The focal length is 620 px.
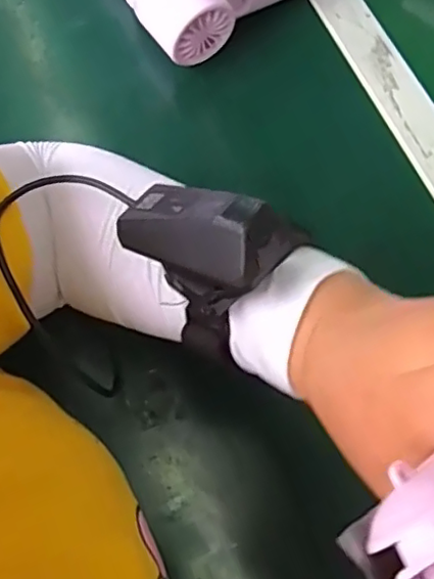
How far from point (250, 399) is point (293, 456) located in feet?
0.68

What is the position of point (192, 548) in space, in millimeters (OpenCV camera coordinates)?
(-13, 129, 331)

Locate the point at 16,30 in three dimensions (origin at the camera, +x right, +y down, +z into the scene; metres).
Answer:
(-0.154, -0.200, 0.453)

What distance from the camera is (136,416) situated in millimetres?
351

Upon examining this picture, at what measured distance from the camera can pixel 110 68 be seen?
457 millimetres

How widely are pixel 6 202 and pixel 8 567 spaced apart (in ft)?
0.48

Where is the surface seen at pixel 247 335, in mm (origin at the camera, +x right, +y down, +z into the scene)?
(12, 17, 257)

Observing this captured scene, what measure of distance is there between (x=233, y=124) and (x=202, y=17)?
3.93 inches

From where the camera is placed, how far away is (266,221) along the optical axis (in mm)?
223

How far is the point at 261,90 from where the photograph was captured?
18.56 inches

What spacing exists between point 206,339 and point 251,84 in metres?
0.27

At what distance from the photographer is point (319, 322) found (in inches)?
9.48

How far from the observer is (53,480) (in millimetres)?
243

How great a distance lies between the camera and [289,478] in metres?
0.61

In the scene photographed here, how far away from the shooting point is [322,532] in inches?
23.08

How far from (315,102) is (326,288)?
0.920 ft

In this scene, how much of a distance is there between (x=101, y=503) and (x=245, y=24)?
358mm

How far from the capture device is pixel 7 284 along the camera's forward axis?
0.27 meters
